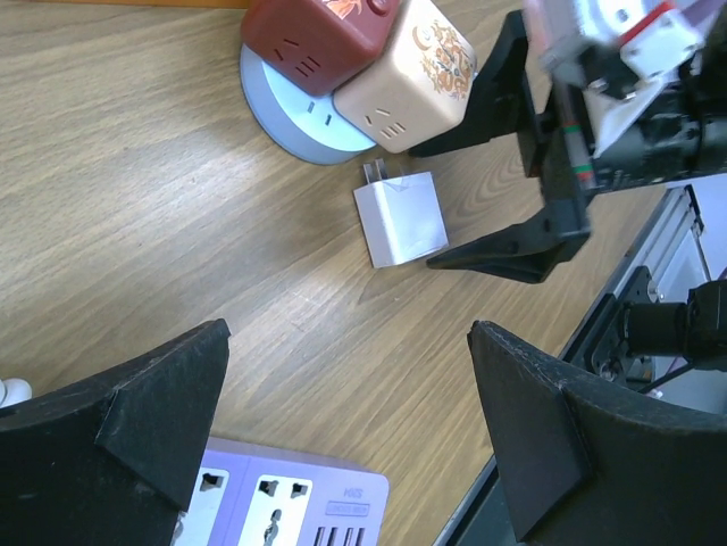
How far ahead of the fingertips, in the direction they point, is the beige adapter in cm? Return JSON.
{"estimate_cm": 13.7}
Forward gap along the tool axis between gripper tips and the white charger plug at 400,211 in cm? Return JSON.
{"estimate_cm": 13.8}
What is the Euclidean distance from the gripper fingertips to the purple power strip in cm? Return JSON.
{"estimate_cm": 13.6}
